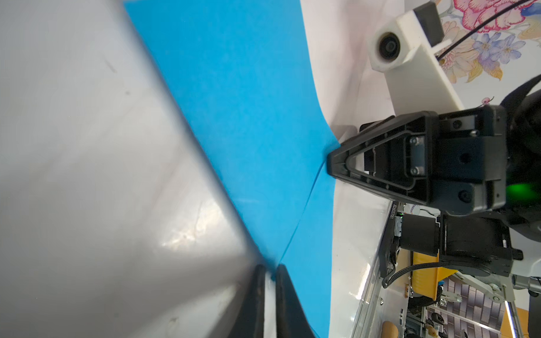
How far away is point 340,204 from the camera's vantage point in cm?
18.0

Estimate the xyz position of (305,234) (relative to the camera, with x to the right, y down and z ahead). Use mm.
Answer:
(22, 37, 121)

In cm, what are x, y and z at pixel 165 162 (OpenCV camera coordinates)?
(-3.2, -0.2, 6.0)

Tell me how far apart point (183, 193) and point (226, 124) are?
0.089 feet

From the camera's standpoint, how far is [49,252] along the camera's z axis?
0.04 meters

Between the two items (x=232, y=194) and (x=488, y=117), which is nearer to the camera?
(x=232, y=194)

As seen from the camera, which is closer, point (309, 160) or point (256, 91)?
point (256, 91)

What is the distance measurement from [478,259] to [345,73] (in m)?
0.32

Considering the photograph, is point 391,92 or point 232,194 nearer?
point 232,194

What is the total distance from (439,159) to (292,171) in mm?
121

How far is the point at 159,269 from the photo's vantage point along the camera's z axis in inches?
2.46

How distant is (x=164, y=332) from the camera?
6.5 centimetres

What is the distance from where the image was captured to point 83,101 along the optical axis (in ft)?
0.15

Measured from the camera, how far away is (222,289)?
0.08 m

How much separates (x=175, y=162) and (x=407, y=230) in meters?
0.41

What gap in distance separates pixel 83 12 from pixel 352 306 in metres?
0.28

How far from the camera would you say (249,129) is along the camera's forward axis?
0.265 ft

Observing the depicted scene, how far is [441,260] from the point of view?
0.32 meters

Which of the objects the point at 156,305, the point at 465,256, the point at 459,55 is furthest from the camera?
the point at 459,55

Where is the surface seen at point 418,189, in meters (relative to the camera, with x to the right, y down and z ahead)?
(0.113, 0.014, 0.151)

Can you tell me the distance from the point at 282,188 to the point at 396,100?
15.2 centimetres

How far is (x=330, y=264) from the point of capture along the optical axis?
151 mm

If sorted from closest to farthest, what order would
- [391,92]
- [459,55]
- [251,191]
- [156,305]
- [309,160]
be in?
[156,305]
[251,191]
[309,160]
[391,92]
[459,55]
